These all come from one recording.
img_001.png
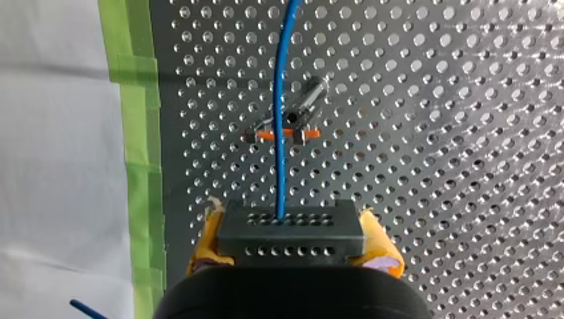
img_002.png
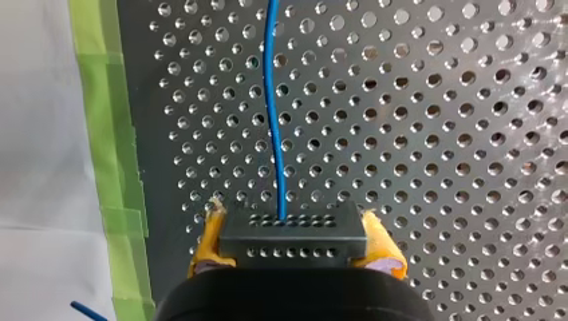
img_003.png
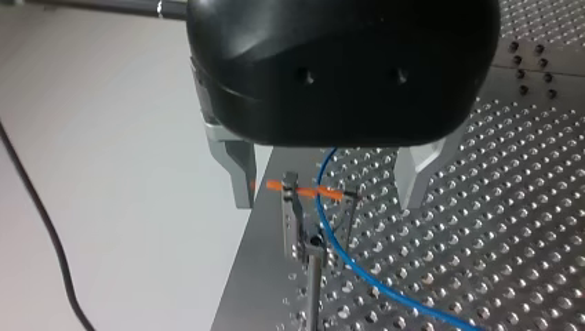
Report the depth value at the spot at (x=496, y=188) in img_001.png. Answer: approx. 35.2 cm
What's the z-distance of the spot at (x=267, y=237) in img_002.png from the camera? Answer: approx. 11.1 cm
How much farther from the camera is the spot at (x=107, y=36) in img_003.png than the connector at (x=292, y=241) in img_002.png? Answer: 48.9 cm
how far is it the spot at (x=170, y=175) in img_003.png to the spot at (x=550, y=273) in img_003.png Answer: approx. 34.4 cm
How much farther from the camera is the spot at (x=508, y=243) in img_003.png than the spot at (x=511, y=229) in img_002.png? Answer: 6.7 cm
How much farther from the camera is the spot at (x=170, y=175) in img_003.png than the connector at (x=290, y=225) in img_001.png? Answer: 30.0 cm
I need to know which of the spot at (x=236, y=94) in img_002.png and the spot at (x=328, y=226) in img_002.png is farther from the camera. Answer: the spot at (x=236, y=94) in img_002.png
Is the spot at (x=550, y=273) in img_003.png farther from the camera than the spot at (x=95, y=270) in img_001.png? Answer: no
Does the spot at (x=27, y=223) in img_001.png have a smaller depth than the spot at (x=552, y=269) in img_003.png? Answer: no
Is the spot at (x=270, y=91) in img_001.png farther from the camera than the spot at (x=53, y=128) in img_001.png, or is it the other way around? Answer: the spot at (x=53, y=128) in img_001.png
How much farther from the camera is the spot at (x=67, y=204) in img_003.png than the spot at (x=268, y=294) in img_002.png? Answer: 31.5 cm
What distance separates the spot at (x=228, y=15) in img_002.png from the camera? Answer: approx. 27.6 cm
